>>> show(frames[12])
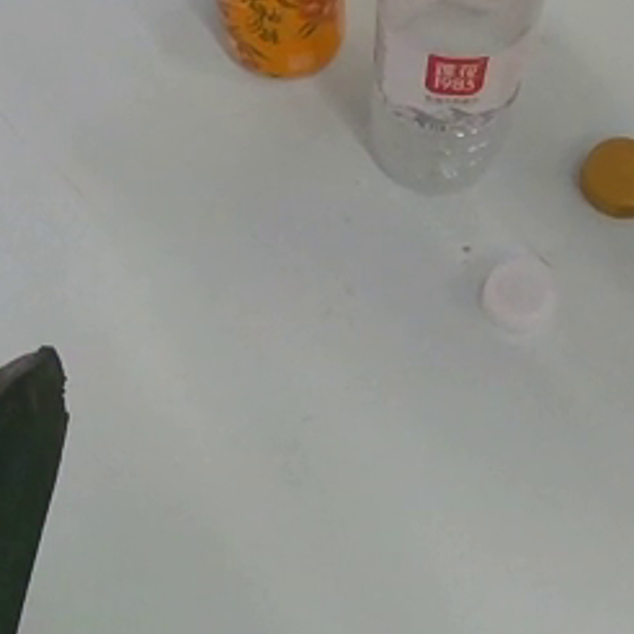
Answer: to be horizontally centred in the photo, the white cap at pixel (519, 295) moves left.
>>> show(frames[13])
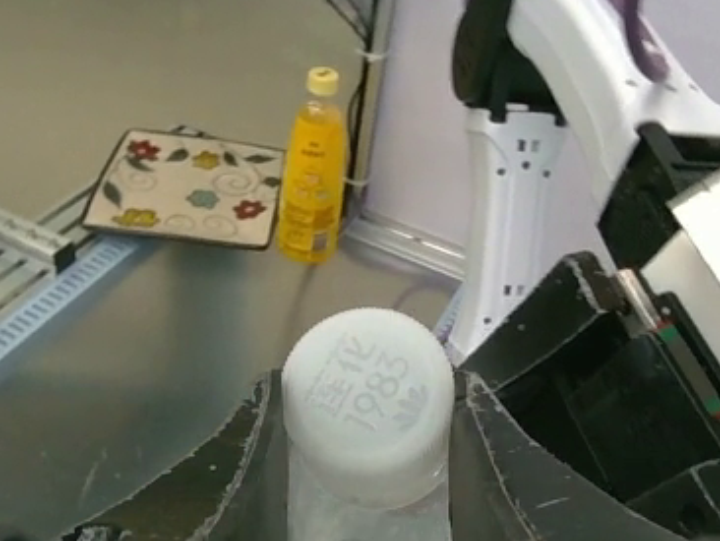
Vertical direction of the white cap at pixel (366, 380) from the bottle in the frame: down
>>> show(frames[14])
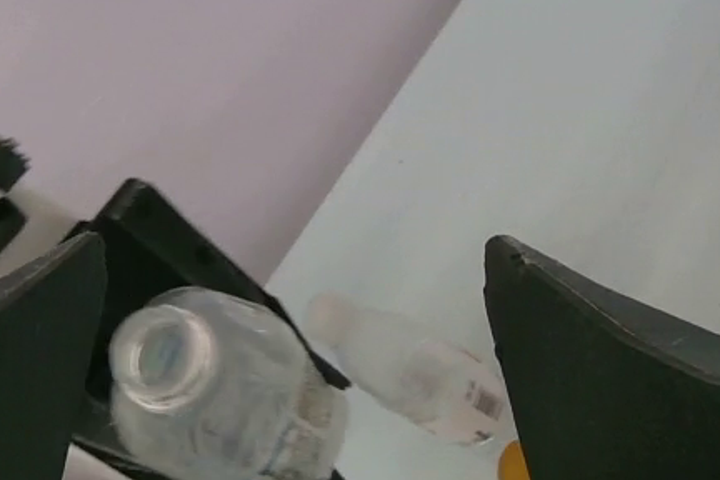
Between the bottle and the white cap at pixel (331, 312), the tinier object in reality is the white cap.
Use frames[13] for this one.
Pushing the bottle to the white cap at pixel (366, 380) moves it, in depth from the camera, closer
